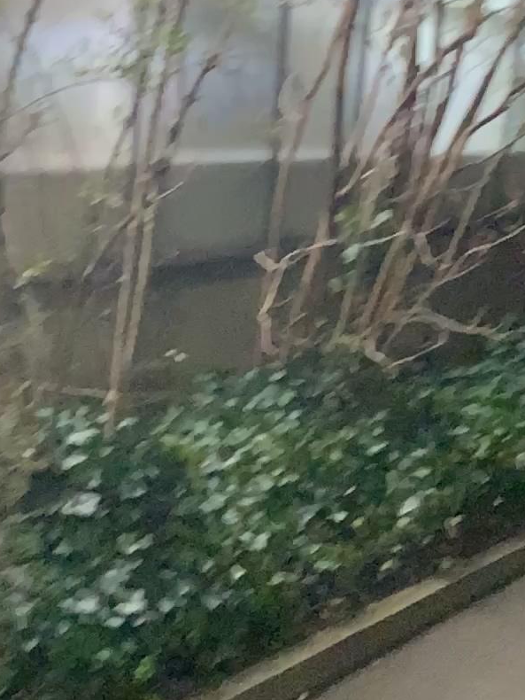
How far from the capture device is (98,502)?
3.60 meters

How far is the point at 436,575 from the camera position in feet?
14.5

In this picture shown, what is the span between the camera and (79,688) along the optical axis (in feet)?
10.4

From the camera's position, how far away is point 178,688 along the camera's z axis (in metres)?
3.41

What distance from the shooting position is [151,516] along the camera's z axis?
12.1 ft

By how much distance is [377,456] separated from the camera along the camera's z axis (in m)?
4.72
